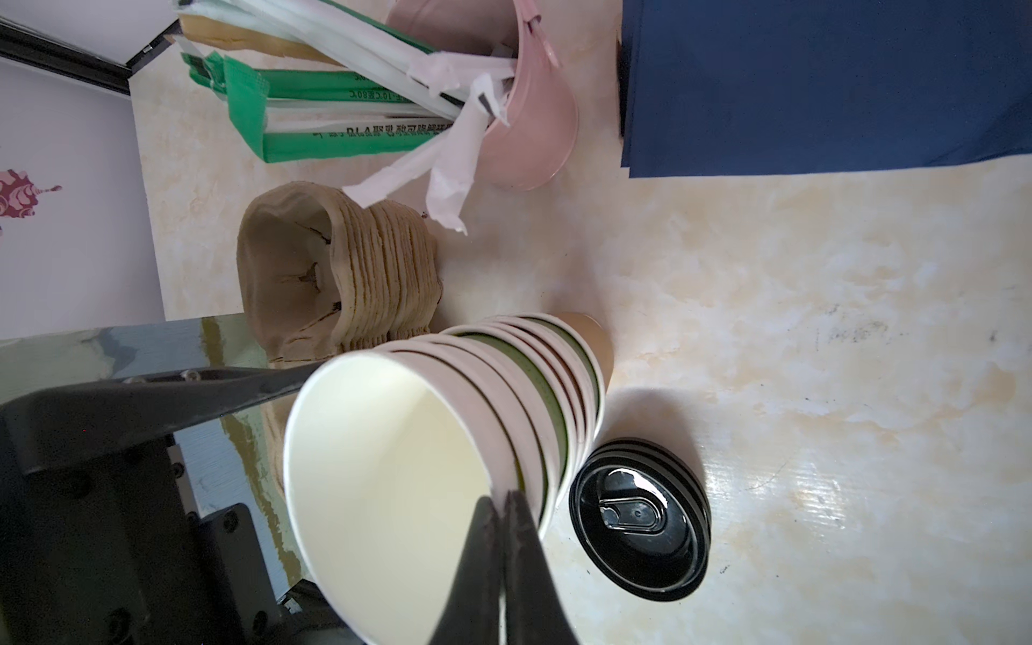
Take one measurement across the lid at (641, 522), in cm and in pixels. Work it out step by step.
True span ≈ 9.4 cm
Opposite edges: (598, 566), (692, 473)
Span in pixels = √((692 - 598)² + (566 - 473)²) = 132 px
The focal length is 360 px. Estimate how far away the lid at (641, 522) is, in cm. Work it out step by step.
Distance = focal length · true span / span in pixels = 360 · 9.4 / 132 = 25.6 cm
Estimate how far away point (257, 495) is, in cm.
28.1
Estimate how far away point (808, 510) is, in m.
0.24
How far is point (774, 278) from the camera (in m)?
0.24
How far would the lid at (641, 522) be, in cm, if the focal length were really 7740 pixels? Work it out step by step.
Distance = focal length · true span / span in pixels = 7740 · 9.4 / 132 = 551.2 cm
